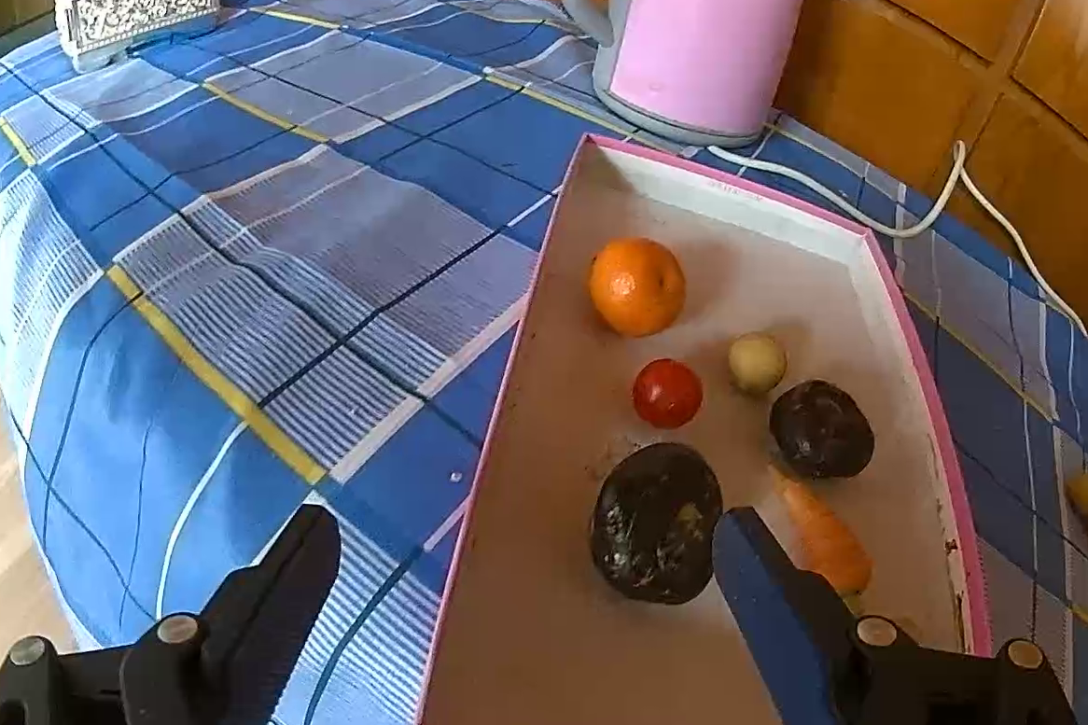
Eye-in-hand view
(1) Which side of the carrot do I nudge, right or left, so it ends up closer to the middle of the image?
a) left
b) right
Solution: b) right
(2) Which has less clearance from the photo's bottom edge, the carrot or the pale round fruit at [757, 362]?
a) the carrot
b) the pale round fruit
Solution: a) the carrot
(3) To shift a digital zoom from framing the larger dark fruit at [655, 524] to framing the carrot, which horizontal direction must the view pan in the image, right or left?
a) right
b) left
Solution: a) right
